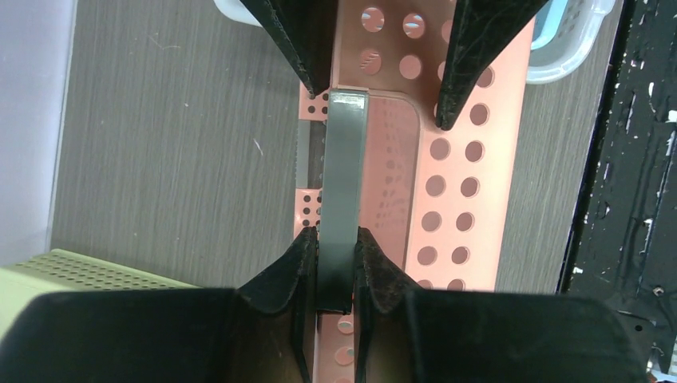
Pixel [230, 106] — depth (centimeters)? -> 45.5
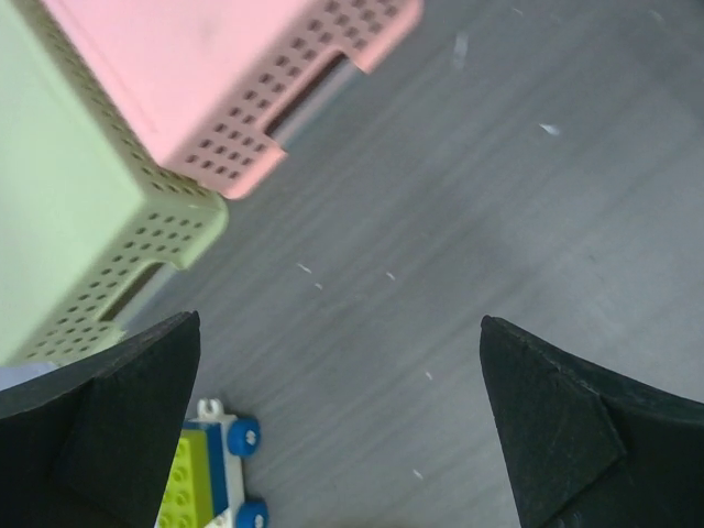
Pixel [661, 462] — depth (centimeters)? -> 6.4
